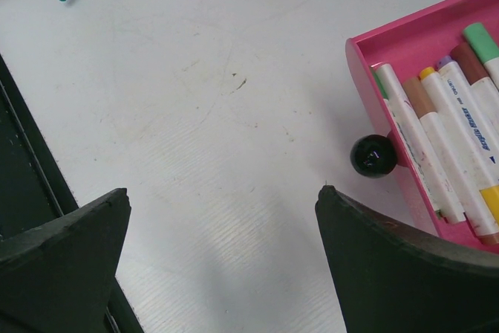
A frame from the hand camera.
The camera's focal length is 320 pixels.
teleop check: sideways distance from claw to the teal cap at [486, 48]? Answer: right 18 centimetres
Check: the pink drawer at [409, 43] lies to the left of the end effector? Answer: no
How far forward, along the gripper's axis, is the teal cap at [486, 48] from the tips of the jaws? Answer: 12 centimetres
Forward distance along the gripper's pointing direction, fingertips to the black knob? Answer: 6 centimetres
How much more must the gripper move forward for its fingers to be level with the pink drawer? Answer: 14 centimetres
Which side would I find the black knob on relative to my fingers, left or right? Answer: right
